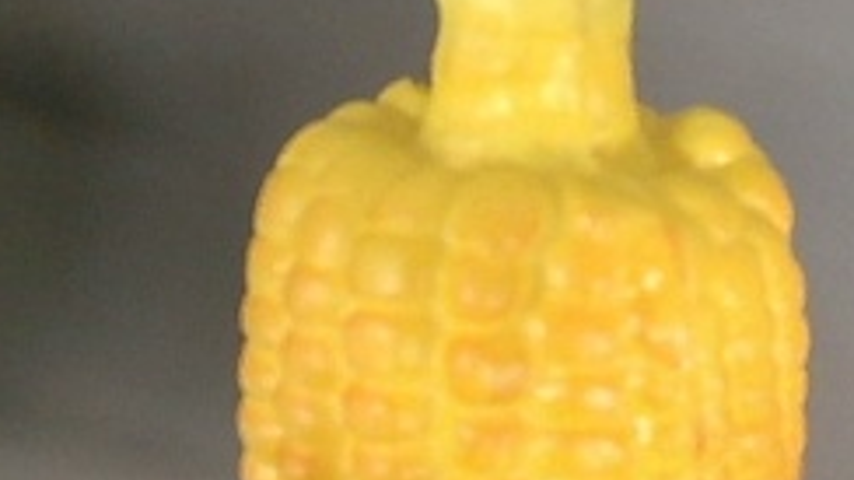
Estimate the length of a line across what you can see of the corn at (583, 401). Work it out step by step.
Real size ≈ 4.8 cm
Endpoints: (243, 401), (803, 401)
Apparent size = 803 - 243 = 560 px
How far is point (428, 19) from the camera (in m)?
0.319
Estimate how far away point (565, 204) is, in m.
0.112
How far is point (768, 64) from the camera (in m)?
0.313
